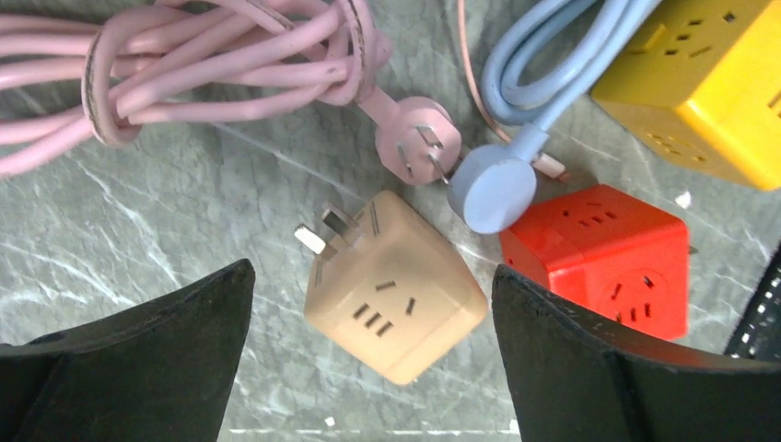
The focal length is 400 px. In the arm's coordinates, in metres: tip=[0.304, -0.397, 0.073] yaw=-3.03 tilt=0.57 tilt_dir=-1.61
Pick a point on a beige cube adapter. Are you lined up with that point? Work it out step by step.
Beige cube adapter: at (397, 304)
Spot straight below the gripper: (373, 270)
Offset right in the picture ≈ 0.009 m
Offset up in the picture ≈ -0.015 m
Picture right, in the arm's axes = (cos(yaw), sin(yaw)) = (cos(-3.03), sin(-3.03)) = (-0.994, -0.111)
Picture up, in the arm's axes = (-sin(yaw), cos(yaw)) = (0.111, -0.994)
Move = offset right × picture right + offset up × picture up = 0.009 × (-0.994, -0.111) + (-0.015) × (0.111, -0.994) = (-0.011, 0.014) m
Target = tip + move = (0.304, -0.397) + (-0.011, 0.014) = (0.293, -0.383) m
Length of the move = √((-0.011)² + 0.014²) = 0.018 m
Lined up (within 0.02 m)? 0.018 < 0.02, so yes
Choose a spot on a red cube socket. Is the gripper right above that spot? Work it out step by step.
Red cube socket: at (598, 246)
Spot straight below the gripper: (373, 270)
Offset right in the picture ≈ 0.088 m
Offset up in the picture ≈ 0.007 m
Picture right, in the arm's axes = (cos(yaw), sin(yaw)) = (cos(-3.03), sin(-3.03)) = (-0.994, -0.111)
Picture up, in the arm's axes = (-sin(yaw), cos(yaw)) = (0.111, -0.994)
Move = offset right × picture right + offset up × picture up = 0.088 × (-0.994, -0.111) + 0.007 × (0.111, -0.994) = (-0.087, -0.017) m
Target = tip + move = (0.304, -0.397) + (-0.087, -0.017) = (0.217, -0.414) m
Length of the move = √((-0.087)² + (-0.017)²) = 0.089 m
Lined up (within 0.02 m)? 0.089 ≥ 0.02, so no
